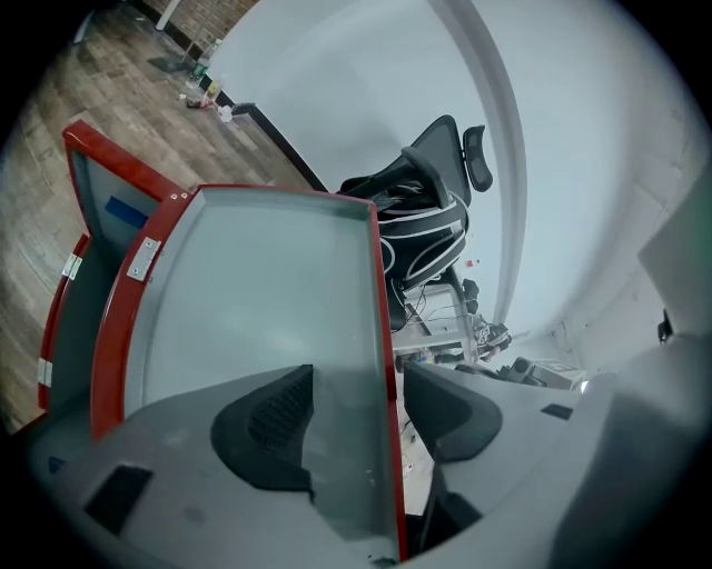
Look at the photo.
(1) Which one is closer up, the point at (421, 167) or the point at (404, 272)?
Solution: the point at (421, 167)
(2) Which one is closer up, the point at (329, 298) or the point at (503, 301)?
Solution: the point at (329, 298)
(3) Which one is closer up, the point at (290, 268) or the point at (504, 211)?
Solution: the point at (290, 268)
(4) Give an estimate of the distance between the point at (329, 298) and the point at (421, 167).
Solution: around 33.0 centimeters
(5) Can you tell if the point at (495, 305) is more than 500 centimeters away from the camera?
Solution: no
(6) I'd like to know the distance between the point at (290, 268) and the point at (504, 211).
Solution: around 176.2 centimeters
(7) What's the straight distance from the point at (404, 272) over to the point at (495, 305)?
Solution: around 244.2 centimeters
